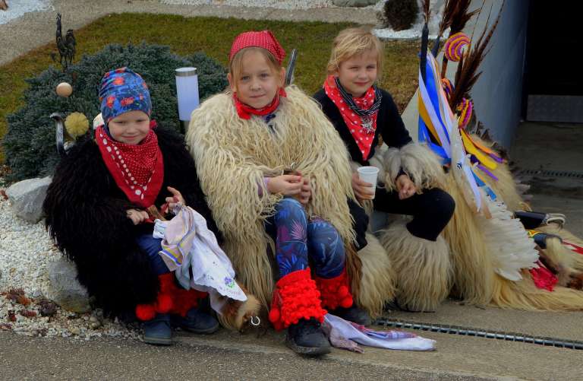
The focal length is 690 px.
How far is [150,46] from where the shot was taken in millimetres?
5043

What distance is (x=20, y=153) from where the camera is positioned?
4445mm

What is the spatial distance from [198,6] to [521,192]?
7.92 metres

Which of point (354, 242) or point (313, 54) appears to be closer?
point (354, 242)

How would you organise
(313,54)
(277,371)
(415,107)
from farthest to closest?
(313,54)
(415,107)
(277,371)

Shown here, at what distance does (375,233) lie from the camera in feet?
12.9

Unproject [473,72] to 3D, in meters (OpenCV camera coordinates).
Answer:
(1.13, -0.73, 4.28)

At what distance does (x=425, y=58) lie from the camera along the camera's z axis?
390 cm

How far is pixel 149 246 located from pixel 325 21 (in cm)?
799

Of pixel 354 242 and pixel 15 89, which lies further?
pixel 15 89

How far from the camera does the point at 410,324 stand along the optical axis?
355 centimetres

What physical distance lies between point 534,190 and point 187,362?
18.8 feet

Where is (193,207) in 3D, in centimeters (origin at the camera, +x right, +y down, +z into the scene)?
(-46, 8, 325)

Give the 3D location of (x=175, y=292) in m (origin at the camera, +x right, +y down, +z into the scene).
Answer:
(-0.54, 0.47, 3.21)

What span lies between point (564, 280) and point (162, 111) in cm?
270

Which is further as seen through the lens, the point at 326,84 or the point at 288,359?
the point at 326,84

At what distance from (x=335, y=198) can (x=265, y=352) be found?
83 centimetres

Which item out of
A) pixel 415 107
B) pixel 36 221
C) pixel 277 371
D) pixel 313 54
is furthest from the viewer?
pixel 313 54

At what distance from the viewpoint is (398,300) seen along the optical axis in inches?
150

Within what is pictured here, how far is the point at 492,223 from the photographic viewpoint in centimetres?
399

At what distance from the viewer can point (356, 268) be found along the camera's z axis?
3.45 m

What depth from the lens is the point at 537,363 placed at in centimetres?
305

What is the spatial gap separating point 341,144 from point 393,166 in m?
0.40
